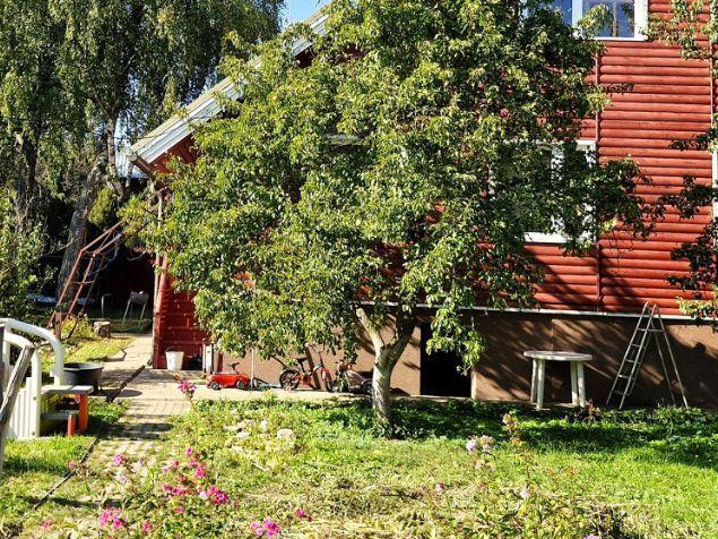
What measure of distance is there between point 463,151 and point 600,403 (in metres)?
5.89

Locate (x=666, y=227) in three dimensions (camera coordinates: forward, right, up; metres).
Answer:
(14.32, 4.39, 0.66)

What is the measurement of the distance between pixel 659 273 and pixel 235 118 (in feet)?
22.0

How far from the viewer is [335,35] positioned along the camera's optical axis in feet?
35.5

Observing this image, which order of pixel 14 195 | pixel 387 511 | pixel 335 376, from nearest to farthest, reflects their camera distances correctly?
pixel 387 511 → pixel 335 376 → pixel 14 195

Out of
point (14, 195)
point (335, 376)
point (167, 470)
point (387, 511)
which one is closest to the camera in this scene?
point (167, 470)

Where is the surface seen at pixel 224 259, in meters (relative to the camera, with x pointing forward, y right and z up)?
(10.74, -1.56, 0.11)

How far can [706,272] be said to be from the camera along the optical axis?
12047mm

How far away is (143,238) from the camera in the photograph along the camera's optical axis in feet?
38.3

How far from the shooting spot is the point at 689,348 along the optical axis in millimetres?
14418

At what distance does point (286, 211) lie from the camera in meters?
10.3

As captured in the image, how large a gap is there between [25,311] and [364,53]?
763cm

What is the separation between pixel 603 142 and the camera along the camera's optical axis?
46.8 feet

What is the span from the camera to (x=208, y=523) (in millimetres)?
5085

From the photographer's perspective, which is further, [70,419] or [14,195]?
[14,195]

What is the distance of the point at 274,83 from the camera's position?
11.2m

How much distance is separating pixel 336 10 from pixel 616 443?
19.4 ft

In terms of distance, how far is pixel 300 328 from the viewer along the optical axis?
10325 mm

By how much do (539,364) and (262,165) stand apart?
5.37 m

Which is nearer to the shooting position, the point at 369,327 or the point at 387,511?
the point at 387,511

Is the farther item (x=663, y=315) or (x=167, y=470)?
(x=663, y=315)

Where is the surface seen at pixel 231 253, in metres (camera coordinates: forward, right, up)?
(10.78, -1.49, 0.19)

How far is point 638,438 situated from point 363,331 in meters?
3.92
